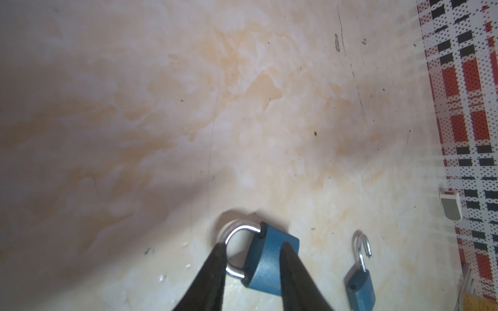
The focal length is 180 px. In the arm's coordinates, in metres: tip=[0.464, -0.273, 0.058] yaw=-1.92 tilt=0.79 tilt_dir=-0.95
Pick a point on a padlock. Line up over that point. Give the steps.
Padlock: at (258, 274)
Going straight down, the gripper lands at: (221, 235)
Gap right in the image ≈ 0.024 m
Gap up in the image ≈ -0.027 m
Image right, in the arm's axes = (cos(yaw), sin(yaw)) = (cos(-1.92), sin(-1.92)) = (-0.342, -0.940)
Image up, in the arm's axes = (-sin(yaw), cos(yaw)) = (0.940, -0.342)
Move = gap right × image right + gap up × image up = 0.024 × (-0.342, -0.940) + (-0.027) × (0.940, -0.342) = (-0.034, -0.013) m
Goal = tip + move = (0.464, -0.273) + (-0.034, -0.013) = (0.430, -0.286) m
Length of the move = √((-0.034)² + (-0.013)²) = 0.036 m
Lined up to begin with (within 0.02 m)? 0.036 ≥ 0.02, so no
